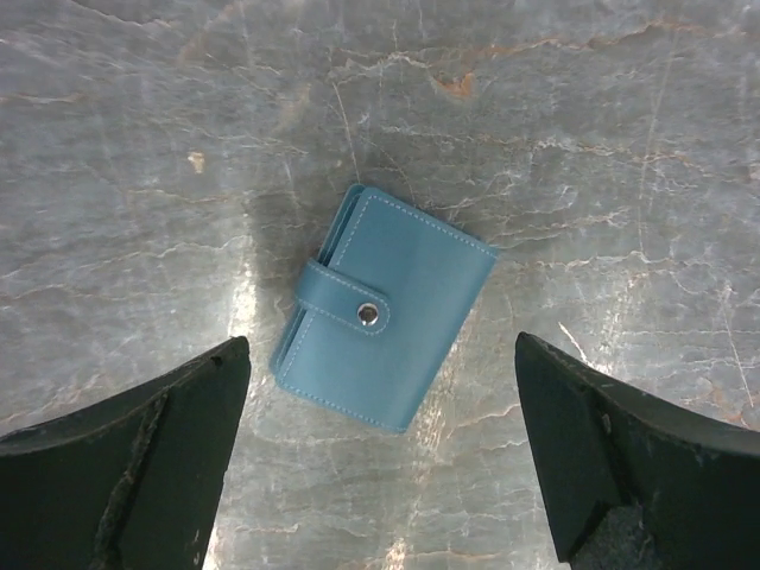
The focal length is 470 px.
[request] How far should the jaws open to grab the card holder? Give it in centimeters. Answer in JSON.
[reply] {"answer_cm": 8.0}
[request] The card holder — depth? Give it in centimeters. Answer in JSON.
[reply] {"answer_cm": 21.6}
